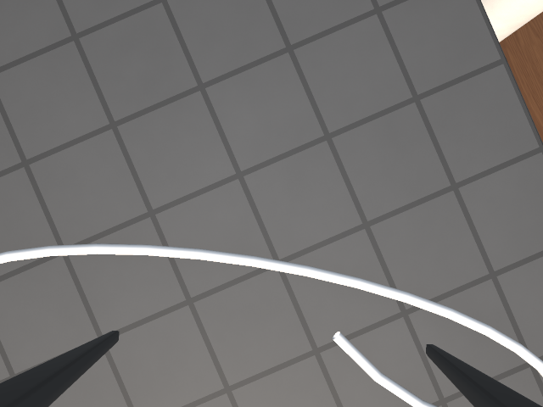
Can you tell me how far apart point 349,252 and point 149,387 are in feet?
0.469

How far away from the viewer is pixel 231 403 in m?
0.243

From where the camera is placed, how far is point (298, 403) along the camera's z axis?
24.3cm

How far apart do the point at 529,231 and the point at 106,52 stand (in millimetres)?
272

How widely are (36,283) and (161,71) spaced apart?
0.479ft

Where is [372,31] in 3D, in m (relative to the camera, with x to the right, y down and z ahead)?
(0.060, -0.102, 0.243)

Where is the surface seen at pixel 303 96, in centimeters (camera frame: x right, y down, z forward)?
(1.9, -6.4, 24.3)

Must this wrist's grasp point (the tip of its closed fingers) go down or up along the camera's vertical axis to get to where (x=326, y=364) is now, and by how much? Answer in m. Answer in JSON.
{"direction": "down", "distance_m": 0.046}

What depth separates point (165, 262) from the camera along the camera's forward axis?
0.243 meters

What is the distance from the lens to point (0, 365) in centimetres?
24.3

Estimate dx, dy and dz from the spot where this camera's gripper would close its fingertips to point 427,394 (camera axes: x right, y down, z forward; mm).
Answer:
(92, 64, 98)

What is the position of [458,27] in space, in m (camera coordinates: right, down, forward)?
(0.111, -0.104, 0.242)

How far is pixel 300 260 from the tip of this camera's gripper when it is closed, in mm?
101

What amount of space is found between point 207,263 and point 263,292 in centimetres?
3.7

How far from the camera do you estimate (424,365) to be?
0.796 feet

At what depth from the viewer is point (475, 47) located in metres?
0.242

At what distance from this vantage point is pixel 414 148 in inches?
9.55

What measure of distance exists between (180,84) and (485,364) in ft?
0.805

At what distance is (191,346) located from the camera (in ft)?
0.797

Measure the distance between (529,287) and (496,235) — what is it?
0.121 feet

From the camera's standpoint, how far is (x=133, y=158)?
24.3 centimetres
